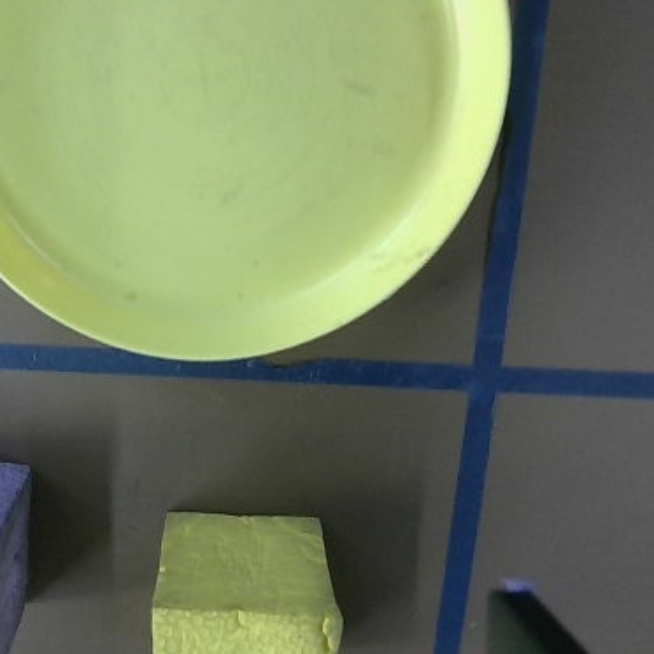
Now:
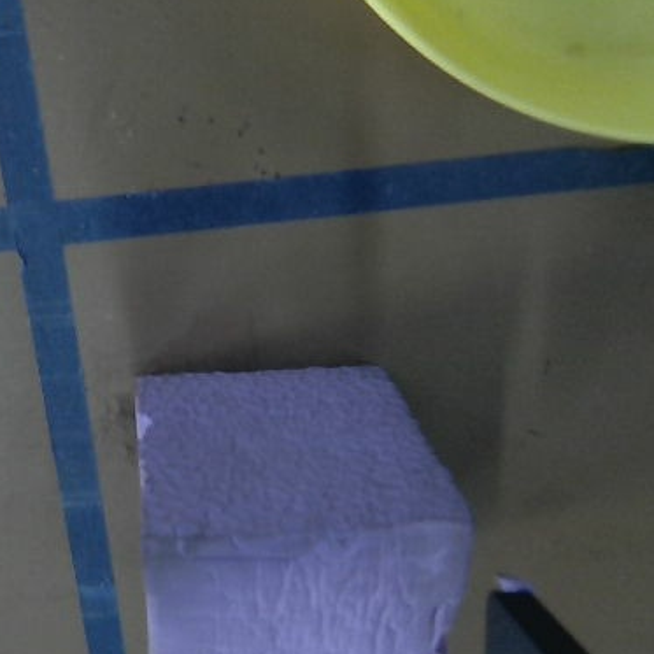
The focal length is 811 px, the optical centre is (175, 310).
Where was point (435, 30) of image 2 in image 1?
[31, 278]
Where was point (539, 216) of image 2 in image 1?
[124, 388]
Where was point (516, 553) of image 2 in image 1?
[128, 614]
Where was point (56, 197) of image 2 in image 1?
out of view
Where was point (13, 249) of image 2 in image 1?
out of view
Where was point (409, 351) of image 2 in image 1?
[49, 459]
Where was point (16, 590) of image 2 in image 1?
out of view
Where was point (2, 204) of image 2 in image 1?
out of view
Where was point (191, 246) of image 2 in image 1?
out of view
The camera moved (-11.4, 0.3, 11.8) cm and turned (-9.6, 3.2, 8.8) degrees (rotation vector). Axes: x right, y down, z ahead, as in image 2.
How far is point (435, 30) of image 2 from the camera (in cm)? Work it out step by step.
In image 1: (31, 278)
Lens distortion: small
With the camera's turn undone = (31, 278) rotated by (9.6, -3.2, -8.8) degrees = (-33, 166)
Disparity in x = -33 - 435 = -468 px
Pixels from centre = -33 - 175 = -208 px
Depth = (focal length * move right - pixels from centre * move ahead) / disparity = (811 * (-11.4) - (-208) * 11.8) / (-468) = (-9245.4 - (-2454.4)) / (-468) = -6791 / (-468) = 14.5 cm
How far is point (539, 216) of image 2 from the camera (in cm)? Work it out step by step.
In image 1: (124, 388)
Lens distortion: small
With the camera's turn undone = (124, 388) rotated by (9.6, -3.2, -8.8) degrees = (81, 263)
Disparity in x = 81 - 539 = -458 px
Pixels from centre = 81 - 175 = -94 px
Depth = (focal length * move right - pixels from centre * move ahead) / disparity = (811 * (-11.4) - (-94) * 11.8) / (-458) = (-9245.4 - (-1109.2)) / (-458) = -8136.2 / (-458) = 17.8 cm
